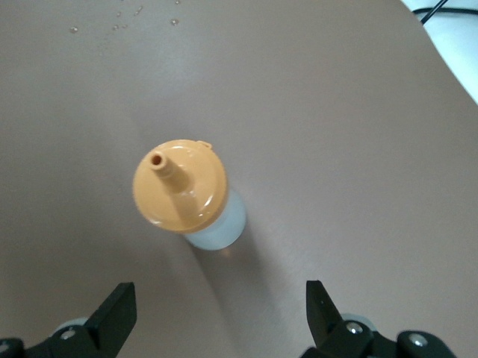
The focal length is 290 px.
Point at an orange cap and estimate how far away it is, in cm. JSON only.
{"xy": [180, 182], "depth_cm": 15.9}
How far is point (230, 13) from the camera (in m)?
0.38
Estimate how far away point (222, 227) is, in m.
0.29
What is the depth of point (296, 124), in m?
0.34
